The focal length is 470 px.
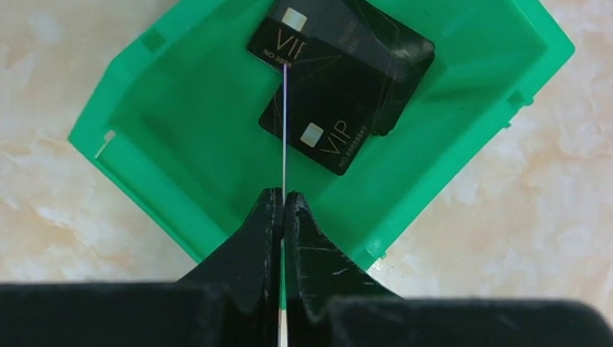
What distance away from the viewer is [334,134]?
246 mm

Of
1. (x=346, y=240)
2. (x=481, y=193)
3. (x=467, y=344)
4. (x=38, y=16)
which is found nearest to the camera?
(x=467, y=344)

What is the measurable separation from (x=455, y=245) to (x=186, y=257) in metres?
0.15

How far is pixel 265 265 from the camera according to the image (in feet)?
0.29

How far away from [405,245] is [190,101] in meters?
0.14

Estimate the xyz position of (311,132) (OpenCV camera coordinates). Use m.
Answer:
(0.002, -0.022, 0.243)

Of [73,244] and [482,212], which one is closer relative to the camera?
[73,244]

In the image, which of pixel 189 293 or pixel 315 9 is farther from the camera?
pixel 315 9

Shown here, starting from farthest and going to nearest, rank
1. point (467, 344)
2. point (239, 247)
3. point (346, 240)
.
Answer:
point (346, 240), point (239, 247), point (467, 344)

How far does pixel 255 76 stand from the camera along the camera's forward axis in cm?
24.2

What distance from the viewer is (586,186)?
0.29m

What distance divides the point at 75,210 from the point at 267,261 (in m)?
0.18

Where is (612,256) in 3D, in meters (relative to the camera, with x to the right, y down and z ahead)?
(0.191, 0.051, 0.304)

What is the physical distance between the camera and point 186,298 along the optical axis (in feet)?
0.11

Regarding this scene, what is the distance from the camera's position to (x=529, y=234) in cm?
28.9

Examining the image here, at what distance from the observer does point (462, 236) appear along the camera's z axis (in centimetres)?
28.0

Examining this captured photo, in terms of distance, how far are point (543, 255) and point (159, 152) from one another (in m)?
0.23

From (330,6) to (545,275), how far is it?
0.682 ft

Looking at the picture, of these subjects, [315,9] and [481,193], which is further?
[481,193]

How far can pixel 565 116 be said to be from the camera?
0.29 m

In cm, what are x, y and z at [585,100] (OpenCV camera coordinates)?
(16.9, -4.5, 28.7)

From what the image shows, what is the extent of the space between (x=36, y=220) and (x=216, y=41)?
0.13 meters

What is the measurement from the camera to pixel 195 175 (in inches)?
9.42
